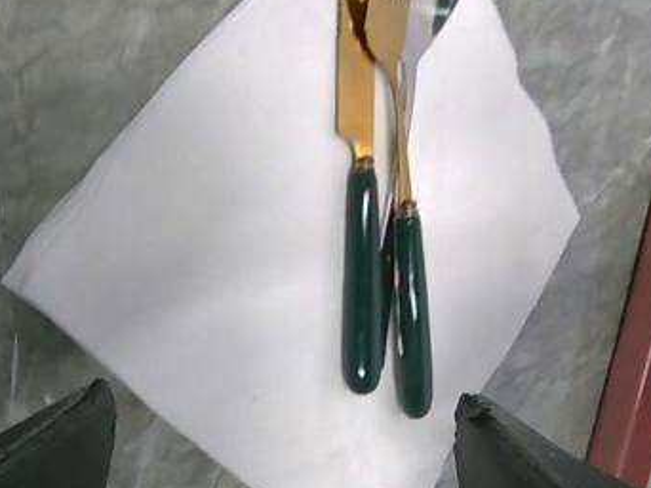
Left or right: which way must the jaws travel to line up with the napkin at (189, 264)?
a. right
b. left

b

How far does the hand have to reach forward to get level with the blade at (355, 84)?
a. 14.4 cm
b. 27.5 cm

a

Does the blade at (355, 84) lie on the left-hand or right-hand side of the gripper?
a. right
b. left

a

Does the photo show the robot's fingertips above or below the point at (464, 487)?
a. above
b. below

a

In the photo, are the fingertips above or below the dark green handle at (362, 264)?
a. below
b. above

a

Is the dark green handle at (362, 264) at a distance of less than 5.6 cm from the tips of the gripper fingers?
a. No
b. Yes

a

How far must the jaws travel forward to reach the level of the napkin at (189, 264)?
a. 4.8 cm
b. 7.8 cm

b

